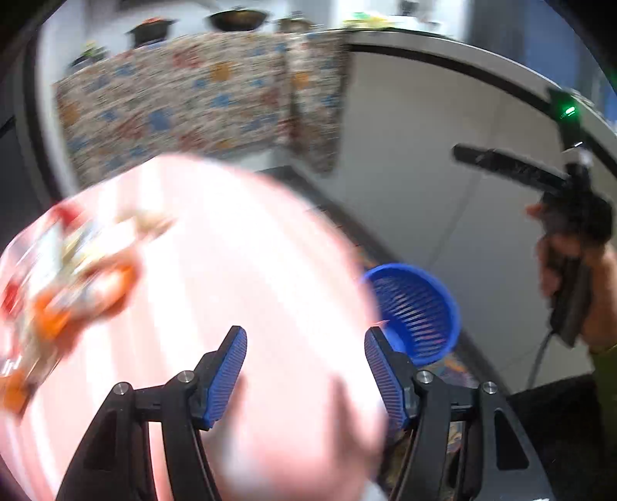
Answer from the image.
Which is more close to camera, the surface at x=331, y=135 or the surface at x=263, y=376?
Options: the surface at x=331, y=135 | the surface at x=263, y=376

the surface at x=263, y=376

Which is closer to the camera if you compare the surface at x=248, y=401 and the surface at x=294, y=79?
Options: the surface at x=248, y=401 | the surface at x=294, y=79

the surface at x=248, y=401

Can you tell how far the surface at x=397, y=136 is from the camera?
Options: 99.4 cm | 30.2 cm | 54.7 cm

54.7 cm

What distance separates the surface at x=117, y=275 from the camera?
Options: 15.5 cm | 8.1 cm | 4.2 cm | 29.6 cm

15.5 cm

distance the surface at x=117, y=275 and the surface at x=294, y=79
Options: 150.4 cm | 91.1 cm

91.1 cm

dist the surface at x=248, y=401 to the surface at x=263, y=376? Give it in centimetres.

2.1 cm.

Report the depth value at the surface at x=425, y=214.
Options: 36.0 cm | 57.7 cm

57.7 cm

